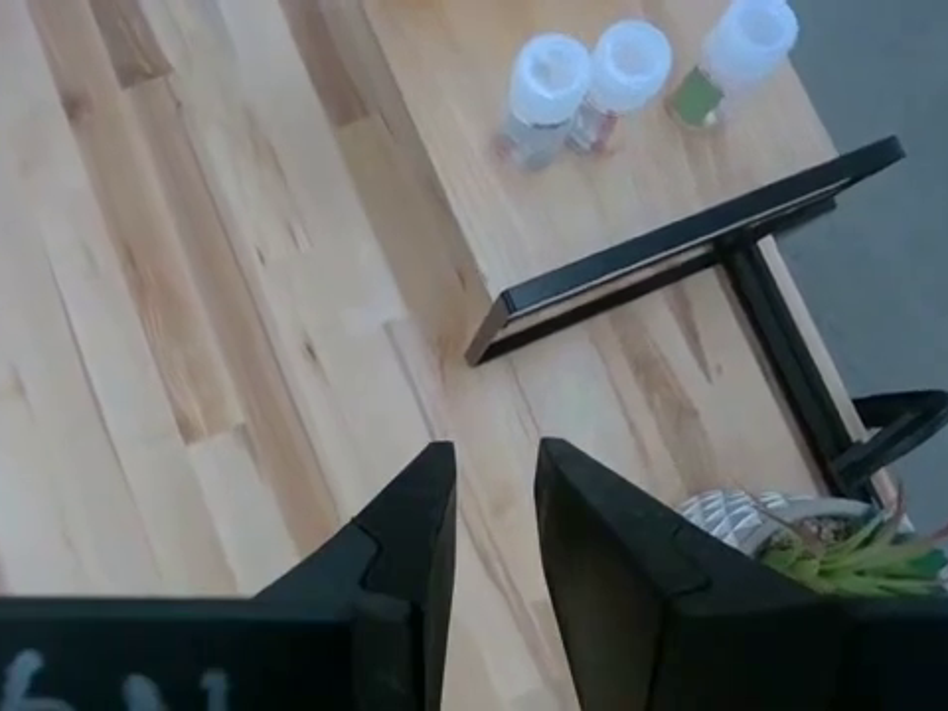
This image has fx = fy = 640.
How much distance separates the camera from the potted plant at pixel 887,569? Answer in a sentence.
The potted plant at pixel 887,569 sits about 28.8 centimeters away.
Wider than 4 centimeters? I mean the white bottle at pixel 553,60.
nope
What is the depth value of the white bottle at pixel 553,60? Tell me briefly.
26.0 centimeters or so.
